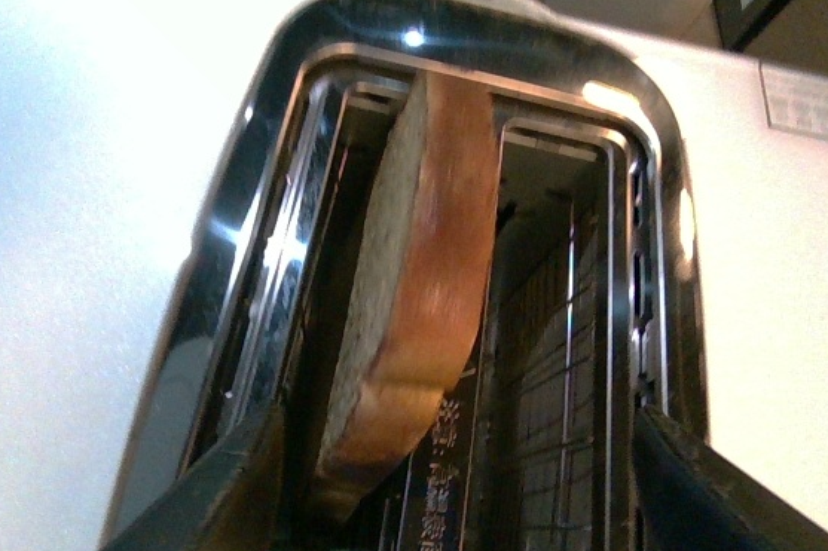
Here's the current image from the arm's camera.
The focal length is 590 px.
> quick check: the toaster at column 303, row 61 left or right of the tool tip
left
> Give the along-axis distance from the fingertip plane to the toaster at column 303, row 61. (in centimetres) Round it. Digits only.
13
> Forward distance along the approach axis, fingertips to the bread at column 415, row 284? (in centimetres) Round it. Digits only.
3
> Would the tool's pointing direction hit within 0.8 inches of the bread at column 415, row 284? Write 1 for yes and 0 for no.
1
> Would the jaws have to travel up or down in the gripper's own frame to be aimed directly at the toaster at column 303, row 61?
up
